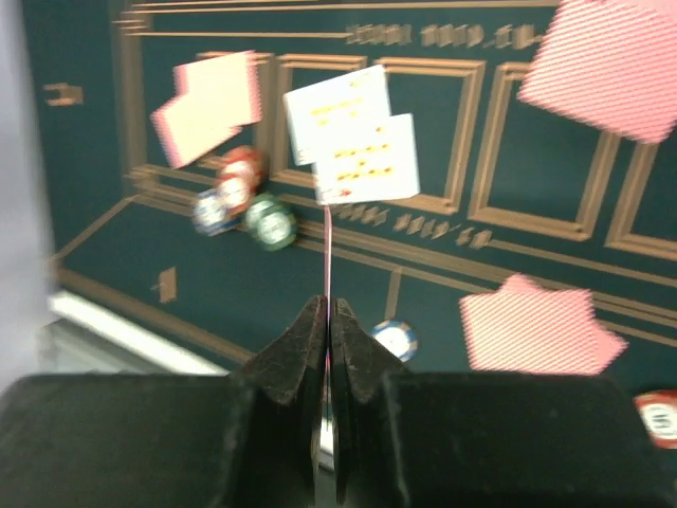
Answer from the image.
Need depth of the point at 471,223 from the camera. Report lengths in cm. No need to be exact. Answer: 32
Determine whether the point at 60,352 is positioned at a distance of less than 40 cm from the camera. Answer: no
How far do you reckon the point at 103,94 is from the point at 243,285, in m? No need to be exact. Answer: 0.29
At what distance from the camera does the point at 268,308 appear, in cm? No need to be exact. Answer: 44
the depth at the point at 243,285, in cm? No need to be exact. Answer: 45
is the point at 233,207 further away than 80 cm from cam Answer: no
